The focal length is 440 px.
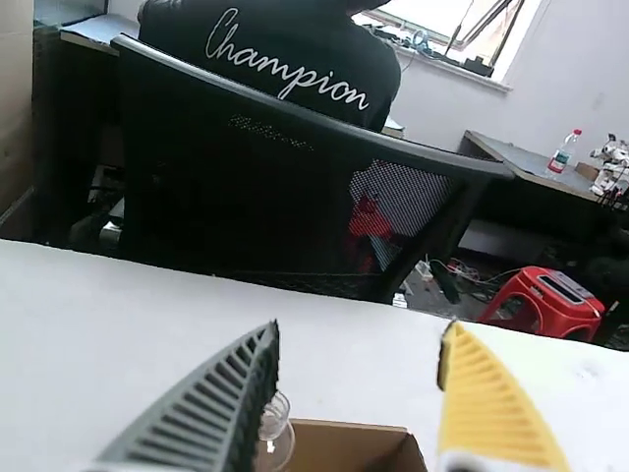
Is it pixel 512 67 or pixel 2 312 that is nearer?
pixel 2 312

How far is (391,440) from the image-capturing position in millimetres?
314

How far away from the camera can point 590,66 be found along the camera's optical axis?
2.259 meters

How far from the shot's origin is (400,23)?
7.140ft

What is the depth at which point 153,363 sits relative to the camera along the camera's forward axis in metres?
0.385

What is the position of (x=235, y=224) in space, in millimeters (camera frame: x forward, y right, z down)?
(691, -124, -22)

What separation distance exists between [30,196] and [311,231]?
4.798 ft

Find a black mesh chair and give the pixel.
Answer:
(295, 187)

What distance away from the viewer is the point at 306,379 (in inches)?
15.54

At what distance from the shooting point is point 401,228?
2.214ft

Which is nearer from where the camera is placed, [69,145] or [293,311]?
[293,311]

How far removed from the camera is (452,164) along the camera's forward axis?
2.001 feet

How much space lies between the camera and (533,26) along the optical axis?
216.8 cm

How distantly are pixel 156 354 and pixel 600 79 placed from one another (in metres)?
2.653

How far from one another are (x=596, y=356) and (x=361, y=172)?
1.216 feet

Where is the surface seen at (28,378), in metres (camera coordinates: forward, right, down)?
(0.346, -0.223, 0.108)

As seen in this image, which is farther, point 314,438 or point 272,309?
point 272,309

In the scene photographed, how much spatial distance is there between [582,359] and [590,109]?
231.6 centimetres
